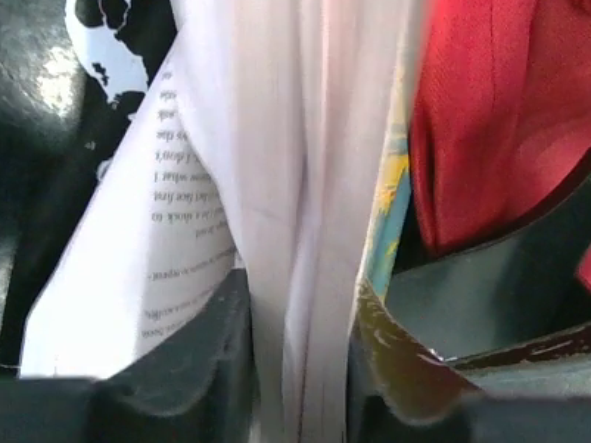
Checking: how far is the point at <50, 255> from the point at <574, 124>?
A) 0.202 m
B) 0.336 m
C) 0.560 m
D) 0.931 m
A
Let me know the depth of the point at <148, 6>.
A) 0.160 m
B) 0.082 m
A
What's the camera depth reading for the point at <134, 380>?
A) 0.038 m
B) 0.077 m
B
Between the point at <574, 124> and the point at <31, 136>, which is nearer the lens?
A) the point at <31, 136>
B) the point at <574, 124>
A
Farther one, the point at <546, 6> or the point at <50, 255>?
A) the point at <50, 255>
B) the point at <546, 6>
B
